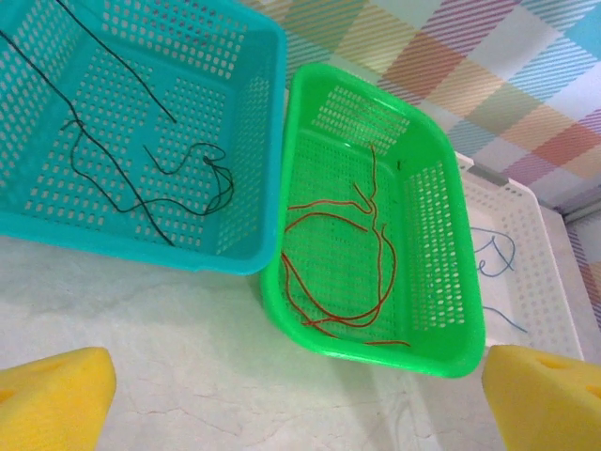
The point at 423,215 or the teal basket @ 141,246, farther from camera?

the point at 423,215

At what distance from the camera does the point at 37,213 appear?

~34.3cm

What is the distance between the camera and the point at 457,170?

~52.6cm

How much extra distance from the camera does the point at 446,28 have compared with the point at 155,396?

~18.2cm

